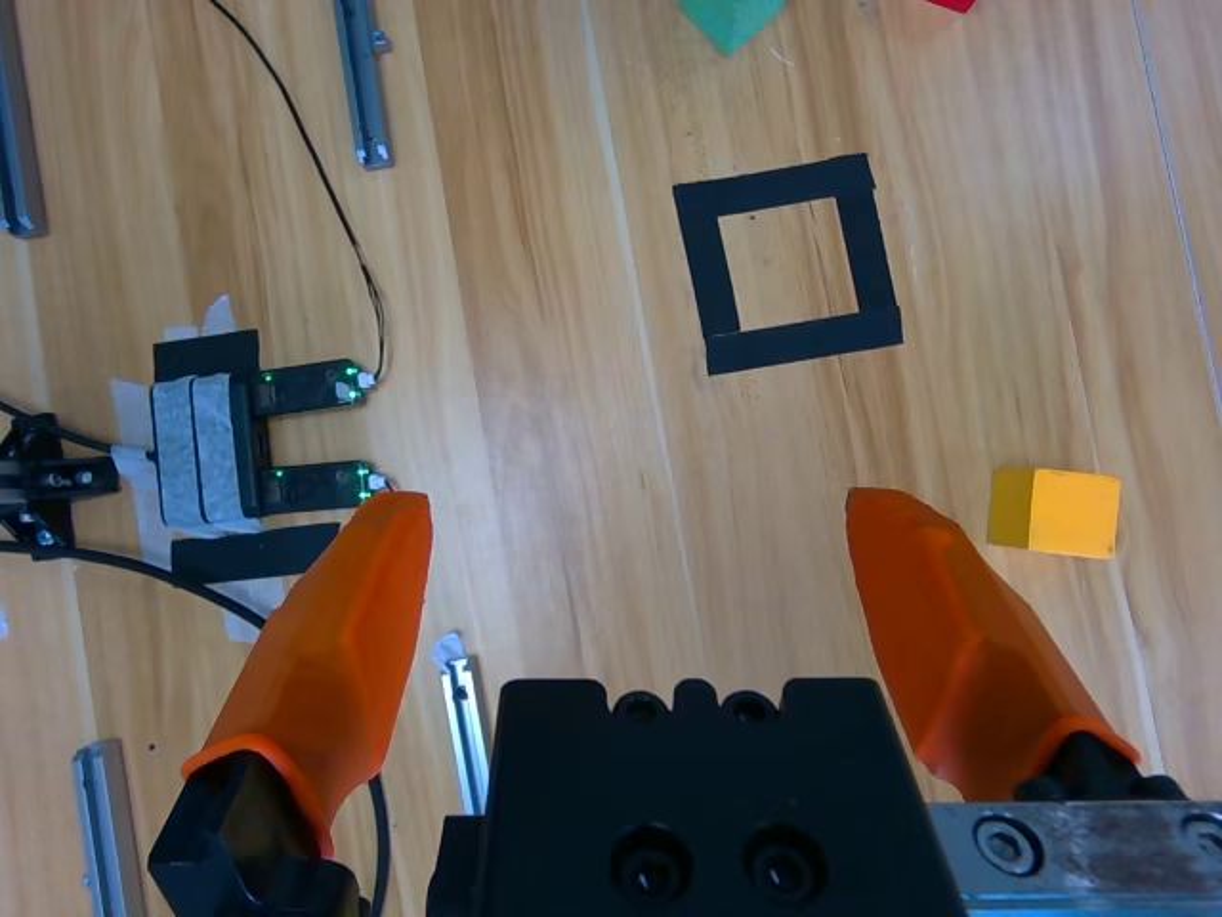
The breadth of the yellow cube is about 0.04 metres.
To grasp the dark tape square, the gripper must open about 0.10 metres.
